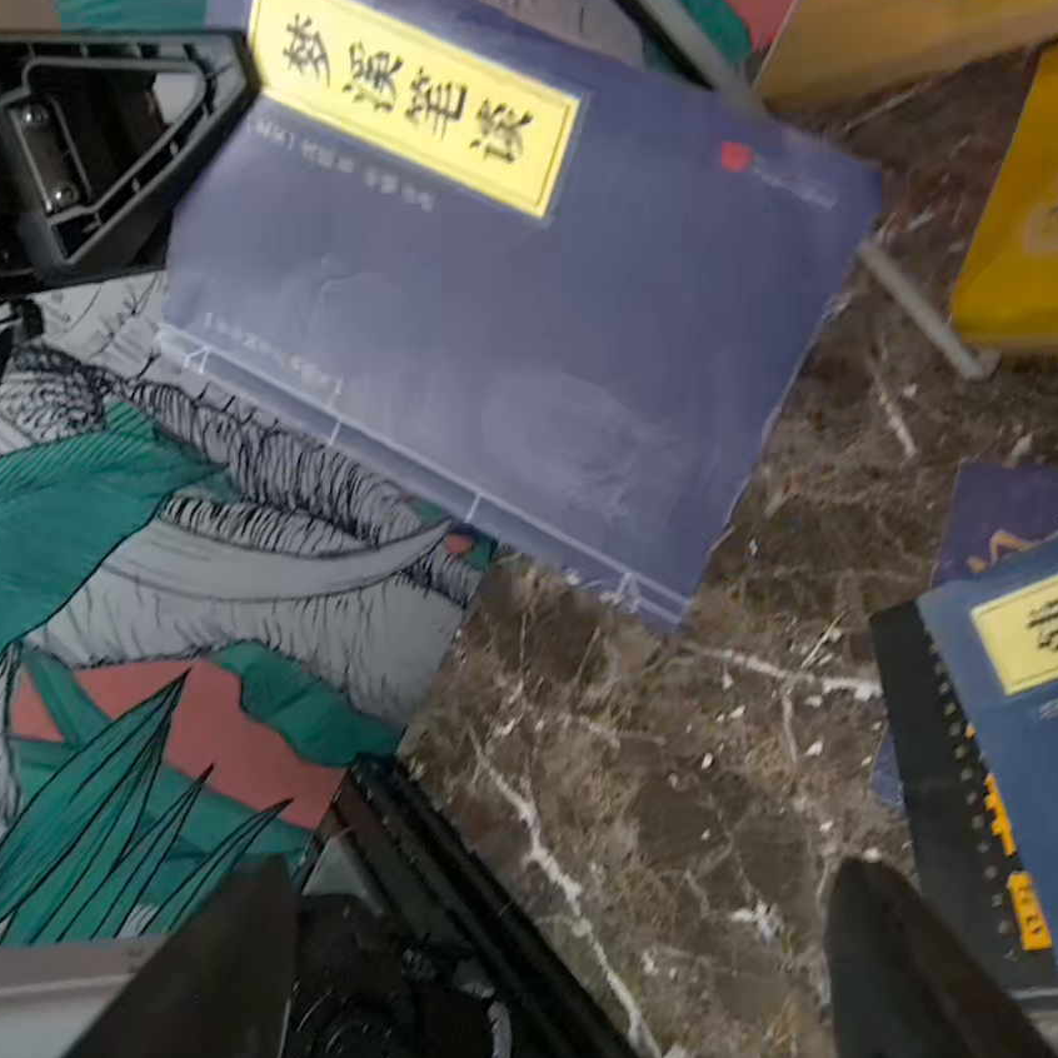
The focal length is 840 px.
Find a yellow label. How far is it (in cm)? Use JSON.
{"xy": [432, 103], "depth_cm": 21.5}
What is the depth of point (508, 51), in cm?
20.5
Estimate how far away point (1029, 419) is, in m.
0.423
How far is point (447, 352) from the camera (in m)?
0.228
